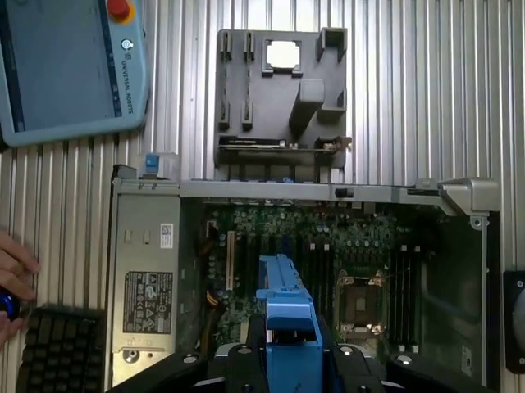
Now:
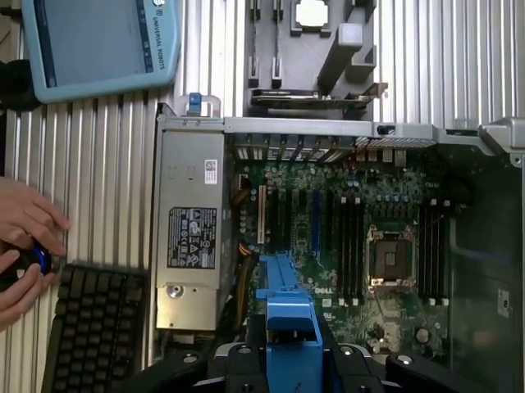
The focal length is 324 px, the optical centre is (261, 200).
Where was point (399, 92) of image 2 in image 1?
[372, 133]
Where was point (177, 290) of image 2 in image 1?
[133, 354]
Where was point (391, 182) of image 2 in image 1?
[362, 226]
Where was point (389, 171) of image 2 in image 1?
[359, 216]
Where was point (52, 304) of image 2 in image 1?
[21, 349]
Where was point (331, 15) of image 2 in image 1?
[303, 56]
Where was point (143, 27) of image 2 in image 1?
[112, 71]
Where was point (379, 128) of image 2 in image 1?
[337, 191]
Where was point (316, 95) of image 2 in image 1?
[282, 144]
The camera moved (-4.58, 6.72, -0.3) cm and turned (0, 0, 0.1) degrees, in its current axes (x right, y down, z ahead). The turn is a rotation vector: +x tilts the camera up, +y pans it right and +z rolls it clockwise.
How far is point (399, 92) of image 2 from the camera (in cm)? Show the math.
In image 1: (372, 133)
Lens distortion: small
With the camera's turn undone = (372, 133) rotated by (0, 0, -0.1) degrees = (372, 133)
Parallax in y = 133 − 92 = 41 px
Pixels from centre = 133 − 200 = -67 px
Depth = (focal length × move down − pixels from centre × move ahead) / parallax = (324 × 6.72 − (-67) × (-0.3)) / 41 = (2177.28 − 20.1) / 41 = 2157.18 / 41 = 52.6 cm
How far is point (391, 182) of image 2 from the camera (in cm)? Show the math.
In image 1: (362, 226)
Lens distortion: small
With the camera's turn undone = (362, 226) rotated by (0, 0, -0.1) degrees = (362, 226)
Parallax in y = 226 − 182 = 44 px
Pixels from centre = 226 − 200 = 26 px
Depth = (focal length × move down − pixels from centre × move ahead) / parallax = (324 × 6.72 − 26 × (-0.3)) / 44 = (2177.28 − (-7.8)) / 44 = 2185.08 / 44 = 49.7 cm
